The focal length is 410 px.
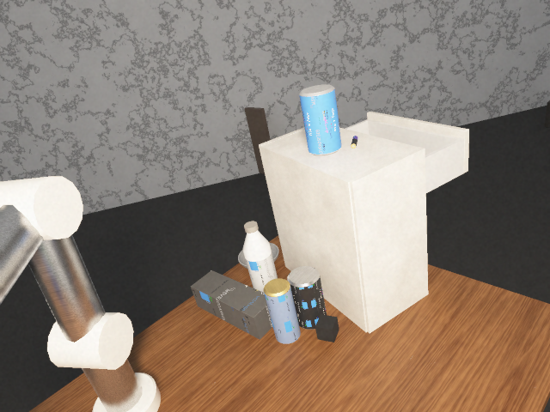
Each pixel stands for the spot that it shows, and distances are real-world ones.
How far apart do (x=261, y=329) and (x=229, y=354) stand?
0.272 ft

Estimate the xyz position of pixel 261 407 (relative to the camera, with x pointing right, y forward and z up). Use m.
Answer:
(-0.023, 0.716, -0.354)

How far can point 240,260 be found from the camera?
1.09m

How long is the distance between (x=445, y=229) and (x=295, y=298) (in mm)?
1889

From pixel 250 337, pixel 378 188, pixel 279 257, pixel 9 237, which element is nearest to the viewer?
pixel 9 237

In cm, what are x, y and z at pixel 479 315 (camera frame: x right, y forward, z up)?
(40.3, 80.2, -21.6)

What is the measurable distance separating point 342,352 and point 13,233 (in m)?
0.59

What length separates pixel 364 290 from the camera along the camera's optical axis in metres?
0.76

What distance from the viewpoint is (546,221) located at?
7.600ft

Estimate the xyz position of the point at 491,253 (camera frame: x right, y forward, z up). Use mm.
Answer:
(1150, 2170, -254)

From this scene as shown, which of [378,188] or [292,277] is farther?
[292,277]

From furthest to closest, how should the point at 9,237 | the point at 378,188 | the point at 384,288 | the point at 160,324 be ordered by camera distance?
the point at 160,324
the point at 384,288
the point at 378,188
the point at 9,237

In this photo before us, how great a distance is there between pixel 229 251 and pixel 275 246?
1.62 m

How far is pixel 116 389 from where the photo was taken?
69.5 cm

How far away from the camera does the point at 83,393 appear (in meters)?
0.82

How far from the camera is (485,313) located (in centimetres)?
80.3

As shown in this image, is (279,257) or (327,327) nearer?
(327,327)

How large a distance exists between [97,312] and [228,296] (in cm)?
31.1

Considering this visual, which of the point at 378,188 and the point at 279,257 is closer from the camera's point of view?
the point at 378,188

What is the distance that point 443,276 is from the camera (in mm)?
918

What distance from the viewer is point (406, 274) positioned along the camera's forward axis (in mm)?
816

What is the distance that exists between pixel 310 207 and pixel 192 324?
0.40 m

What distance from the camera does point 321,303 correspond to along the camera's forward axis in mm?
835
